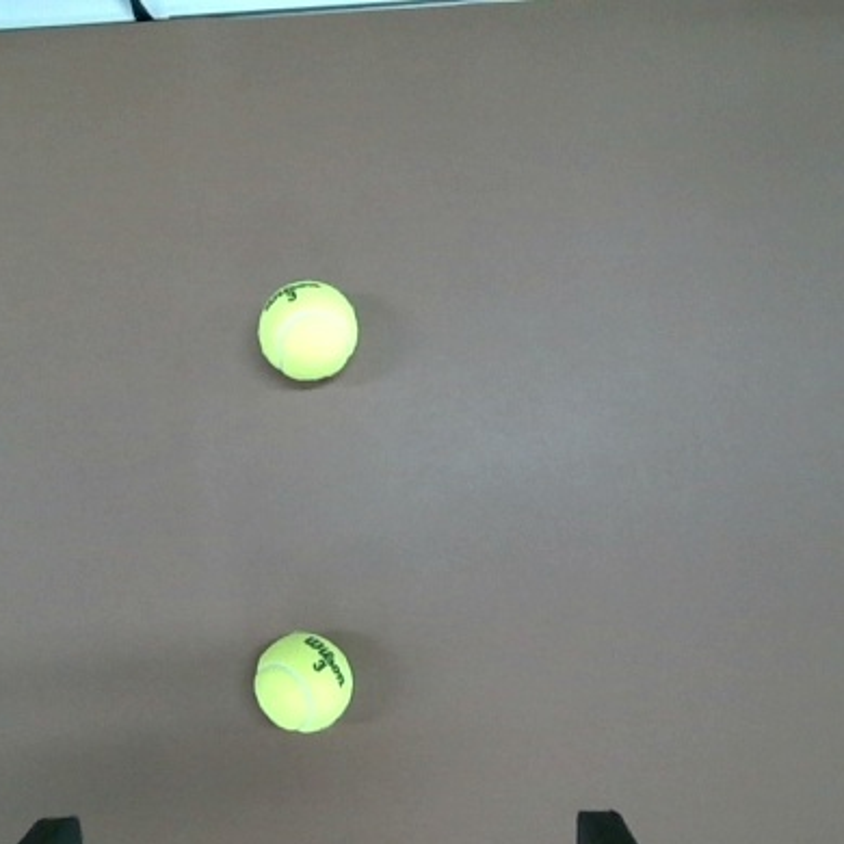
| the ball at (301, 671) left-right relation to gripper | Left. |
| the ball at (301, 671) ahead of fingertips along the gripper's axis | 390 millimeters. |
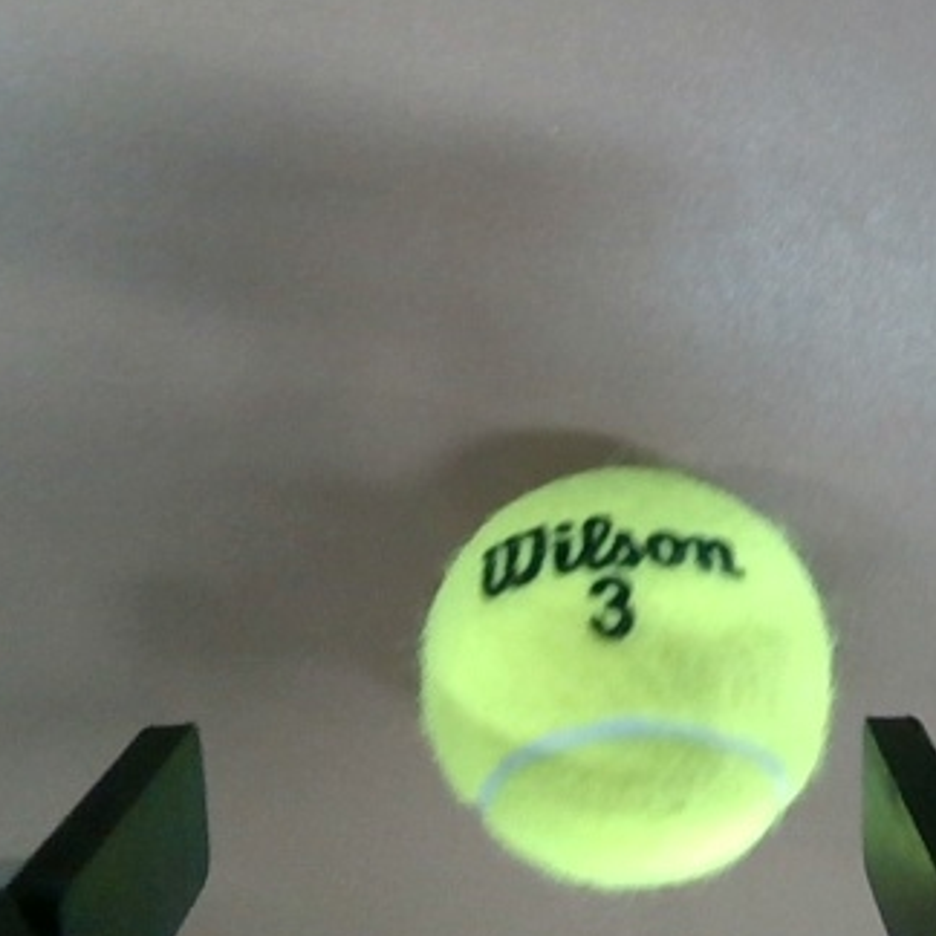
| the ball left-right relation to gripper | Right. |
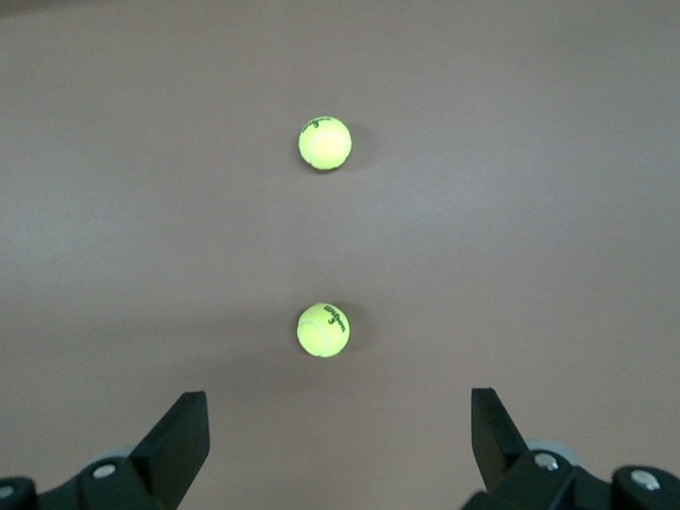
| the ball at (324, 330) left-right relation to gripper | Left. |
